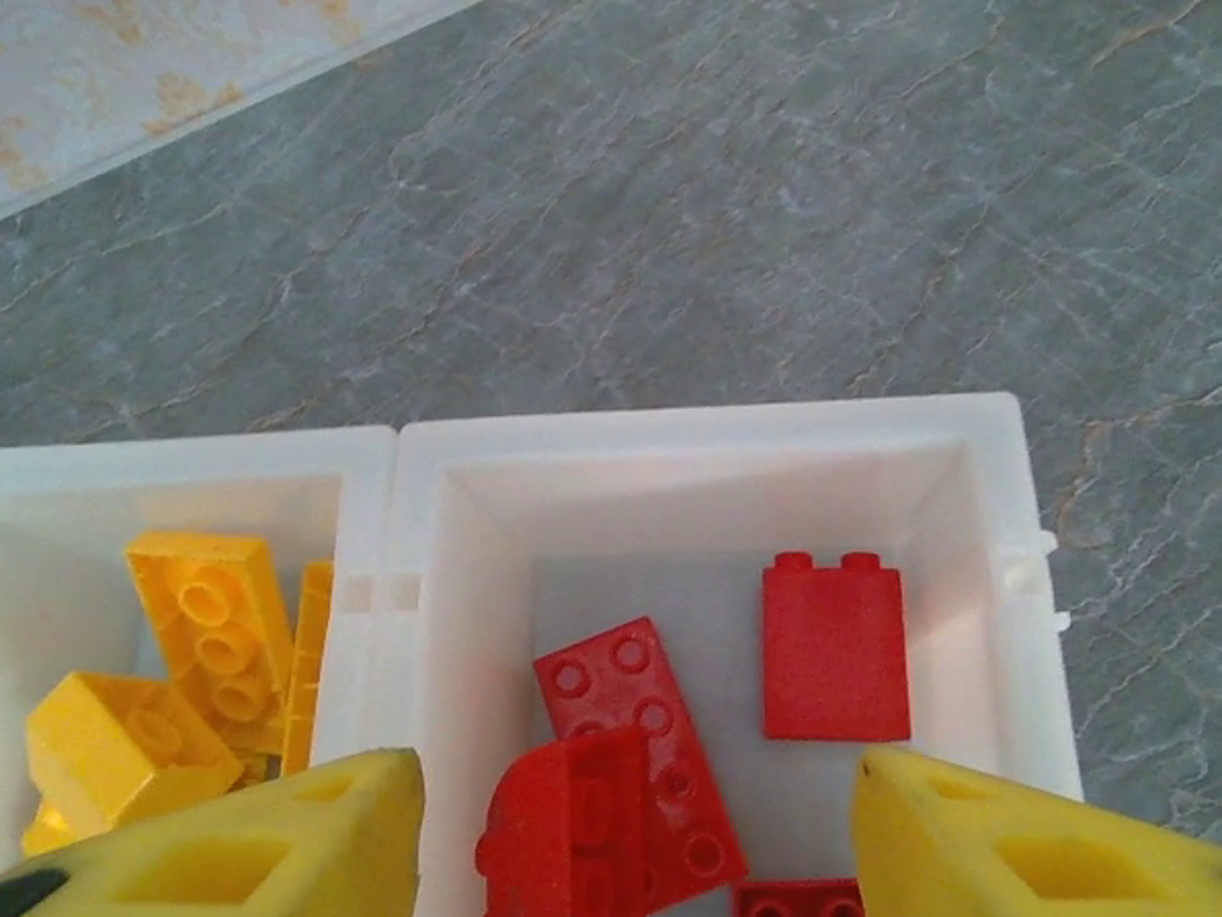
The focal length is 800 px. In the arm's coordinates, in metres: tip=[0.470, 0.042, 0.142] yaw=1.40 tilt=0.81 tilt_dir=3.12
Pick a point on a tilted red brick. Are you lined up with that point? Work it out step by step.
Tilted red brick: pixel (566, 862)
Spot straight below the gripper: (708, 781)
Gap right in the image ≈ -0.024 m
Gap up in the image ≈ -0.013 m
Image right, in the arm's axes = (cos(yaw), sin(yaw)) = (cos(1.40), sin(1.40)) = (0.170, 0.985)
Image up, in the arm's axes = (-sin(yaw), cos(yaw)) = (-0.985, 0.170)
Move = gap right * image right + gap up * image up = -0.024 * (0.170, 0.985) + (-0.013) * (-0.985, 0.170) = (0.009, -0.026) m
Goal = tip + move = (0.470, 0.042) + (0.009, -0.026) = (0.479, 0.016) m
Distance to move = sqrt(0.009^2 + (-0.026)^2) = 0.028 m
Lined up (within 0.02 m)? 0.028 >= 0.02, so no
